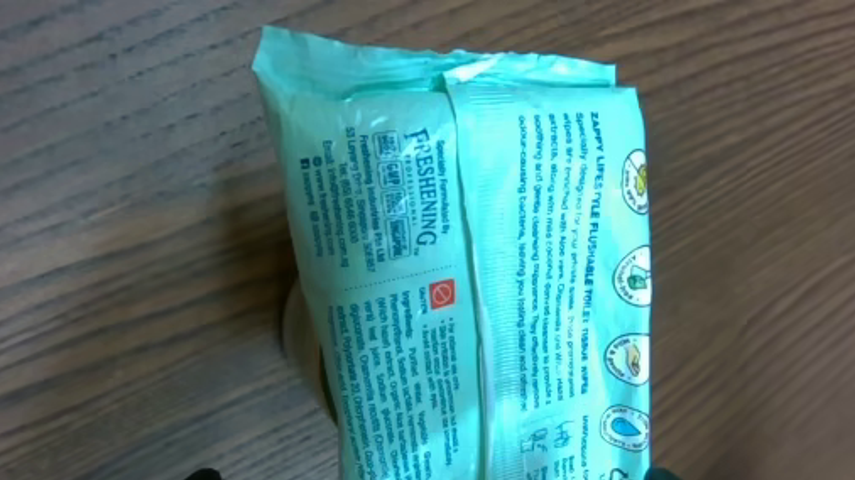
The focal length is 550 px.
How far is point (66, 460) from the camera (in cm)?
17.5
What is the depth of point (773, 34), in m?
0.278
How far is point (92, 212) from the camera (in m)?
0.169
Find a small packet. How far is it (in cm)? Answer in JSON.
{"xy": [465, 174], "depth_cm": 9.6}
